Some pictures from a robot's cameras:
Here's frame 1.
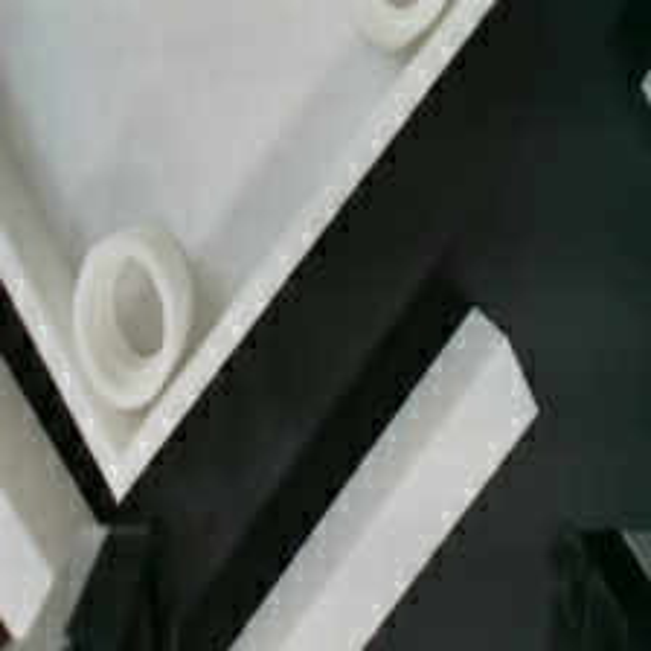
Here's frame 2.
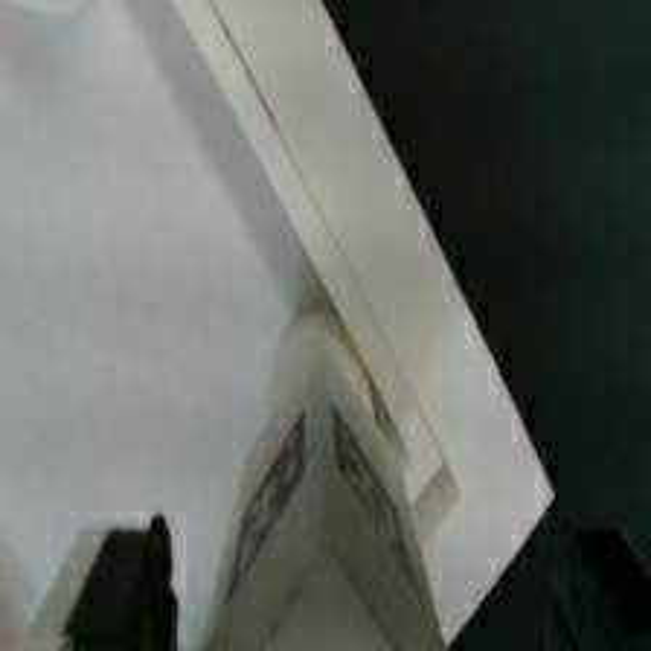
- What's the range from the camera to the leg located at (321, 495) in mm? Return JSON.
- {"estimate_mm": 69}
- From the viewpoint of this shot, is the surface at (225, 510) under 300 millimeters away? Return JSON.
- {"estimate": true}
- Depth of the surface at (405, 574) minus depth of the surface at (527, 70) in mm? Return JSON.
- {"estimate_mm": -60}
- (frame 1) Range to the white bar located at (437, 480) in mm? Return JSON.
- {"estimate_mm": 163}
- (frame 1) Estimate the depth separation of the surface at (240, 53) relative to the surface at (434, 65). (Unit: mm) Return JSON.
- {"estimate_mm": 22}
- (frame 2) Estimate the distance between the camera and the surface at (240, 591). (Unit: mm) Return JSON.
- {"estimate_mm": 79}
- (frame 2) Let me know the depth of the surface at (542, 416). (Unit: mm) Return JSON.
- {"estimate_mm": 158}
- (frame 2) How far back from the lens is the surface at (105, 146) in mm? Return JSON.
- {"estimate_mm": 142}
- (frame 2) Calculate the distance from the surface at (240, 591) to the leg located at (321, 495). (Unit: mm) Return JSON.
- {"estimate_mm": 21}
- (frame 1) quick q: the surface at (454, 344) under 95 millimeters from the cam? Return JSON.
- {"estimate": false}
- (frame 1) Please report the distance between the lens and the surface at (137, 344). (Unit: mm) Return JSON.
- {"estimate_mm": 176}
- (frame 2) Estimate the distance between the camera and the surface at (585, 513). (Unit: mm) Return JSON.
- {"estimate_mm": 164}
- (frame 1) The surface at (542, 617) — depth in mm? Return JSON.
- {"estimate_mm": 206}
